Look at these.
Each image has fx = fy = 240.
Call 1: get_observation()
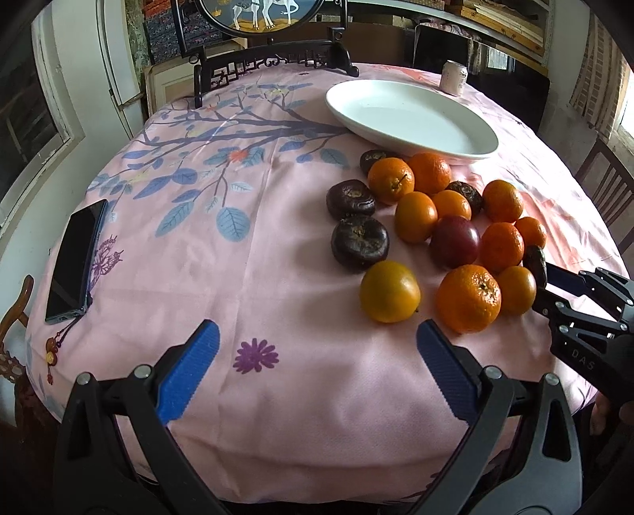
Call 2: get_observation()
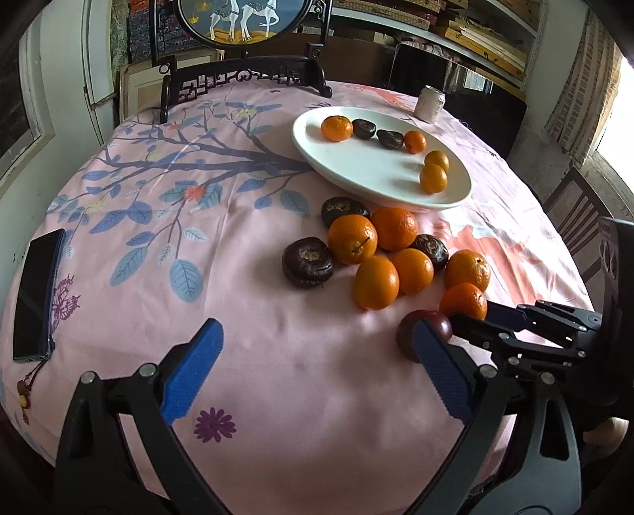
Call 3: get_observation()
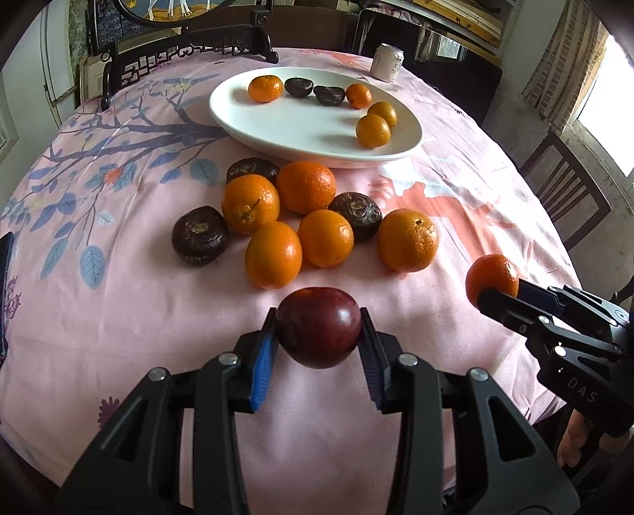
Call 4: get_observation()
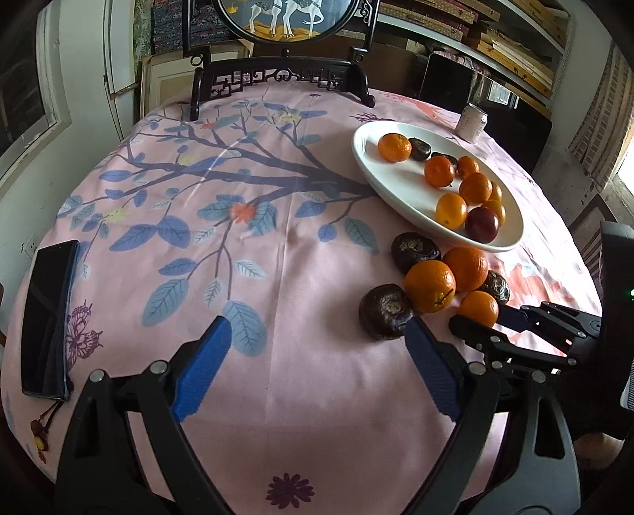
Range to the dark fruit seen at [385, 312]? about 15 cm
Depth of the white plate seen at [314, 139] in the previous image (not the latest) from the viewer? about 24 cm
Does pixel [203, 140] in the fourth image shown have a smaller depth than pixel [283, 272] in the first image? no
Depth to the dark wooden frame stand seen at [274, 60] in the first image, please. about 44 cm
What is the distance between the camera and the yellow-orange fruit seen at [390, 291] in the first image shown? about 13 cm
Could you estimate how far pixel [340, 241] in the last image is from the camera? about 21 cm
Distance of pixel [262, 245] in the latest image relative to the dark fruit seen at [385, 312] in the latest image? about 11 cm
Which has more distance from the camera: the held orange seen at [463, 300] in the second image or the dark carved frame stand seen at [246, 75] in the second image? the dark carved frame stand
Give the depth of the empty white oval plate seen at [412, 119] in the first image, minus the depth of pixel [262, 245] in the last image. 11 cm
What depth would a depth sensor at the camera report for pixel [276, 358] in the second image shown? about 15 cm
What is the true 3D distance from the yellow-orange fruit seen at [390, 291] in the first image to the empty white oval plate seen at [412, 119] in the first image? about 30 cm
